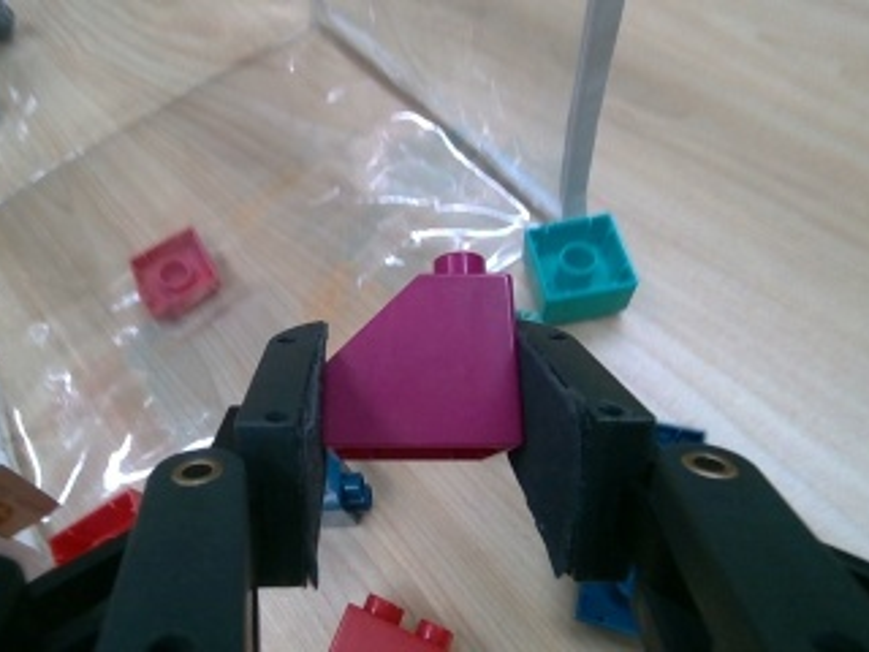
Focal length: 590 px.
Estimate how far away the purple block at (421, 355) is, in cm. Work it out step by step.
Actual size: about 3.0 cm
Opposite edges: (338, 355), (514, 355)
Size in pixels = 514 - 338 = 176 px
Distance = focal length * actual size / size in pixels = 590 * 3.0 / 176 = 10.1 cm
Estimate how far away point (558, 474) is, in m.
0.080
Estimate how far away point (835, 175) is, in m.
0.232
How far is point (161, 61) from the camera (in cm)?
34.2
